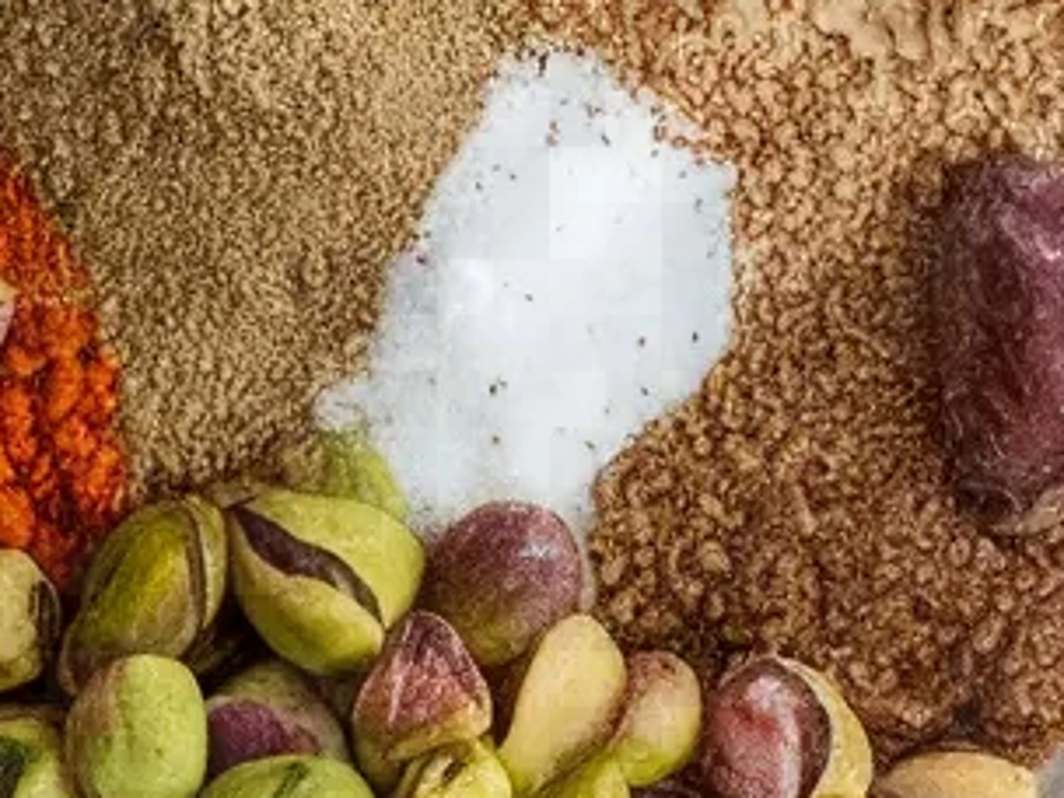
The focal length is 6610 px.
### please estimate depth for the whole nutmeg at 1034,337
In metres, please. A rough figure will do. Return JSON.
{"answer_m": 0.48}

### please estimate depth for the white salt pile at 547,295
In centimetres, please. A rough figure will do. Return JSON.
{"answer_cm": 48}

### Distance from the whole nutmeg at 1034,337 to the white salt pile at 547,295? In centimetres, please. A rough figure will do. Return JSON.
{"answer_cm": 4}

